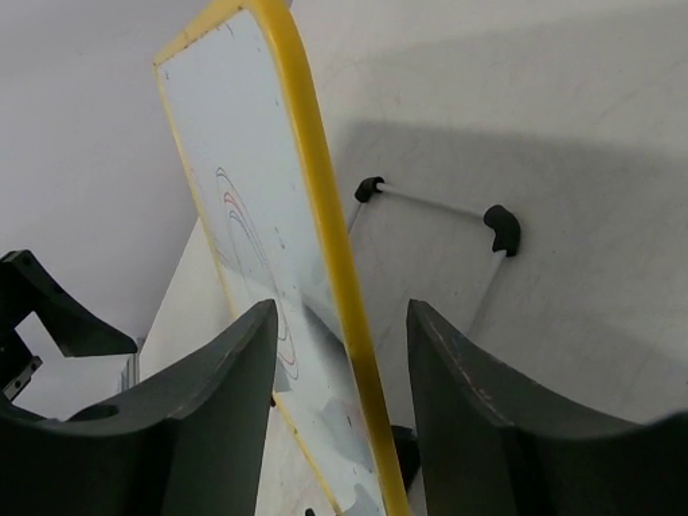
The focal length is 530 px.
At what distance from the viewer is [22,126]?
0.750 metres

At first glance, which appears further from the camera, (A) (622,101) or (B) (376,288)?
(B) (376,288)

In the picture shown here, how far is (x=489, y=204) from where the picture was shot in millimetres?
255

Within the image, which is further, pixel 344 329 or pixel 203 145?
pixel 203 145

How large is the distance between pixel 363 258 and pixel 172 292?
0.555 m

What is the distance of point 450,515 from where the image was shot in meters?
0.089

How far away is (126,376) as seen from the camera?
0.900m

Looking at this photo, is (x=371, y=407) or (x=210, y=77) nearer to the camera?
(x=371, y=407)

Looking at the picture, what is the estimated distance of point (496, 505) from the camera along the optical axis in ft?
0.207

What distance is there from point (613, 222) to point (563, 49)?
10.1 centimetres

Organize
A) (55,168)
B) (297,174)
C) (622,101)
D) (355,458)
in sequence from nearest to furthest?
1. (297,174)
2. (355,458)
3. (622,101)
4. (55,168)

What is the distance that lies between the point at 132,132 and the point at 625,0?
0.739 m

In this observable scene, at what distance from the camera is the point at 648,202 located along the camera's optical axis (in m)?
0.183

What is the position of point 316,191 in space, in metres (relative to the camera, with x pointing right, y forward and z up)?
(-0.006, 0.108, 0.014)

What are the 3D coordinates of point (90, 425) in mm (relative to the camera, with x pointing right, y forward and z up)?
(-30, 63, -20)

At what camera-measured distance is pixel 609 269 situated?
188 mm

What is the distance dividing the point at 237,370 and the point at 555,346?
0.140m

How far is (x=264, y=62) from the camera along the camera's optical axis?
0.107 metres

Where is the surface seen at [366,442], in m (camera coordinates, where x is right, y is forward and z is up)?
(0.006, 0.136, -0.048)

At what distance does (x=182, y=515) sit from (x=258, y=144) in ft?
0.312

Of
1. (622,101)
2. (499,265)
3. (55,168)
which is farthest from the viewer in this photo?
(55,168)

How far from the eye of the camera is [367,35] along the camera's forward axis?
1.531 feet

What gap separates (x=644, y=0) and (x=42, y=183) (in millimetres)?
812
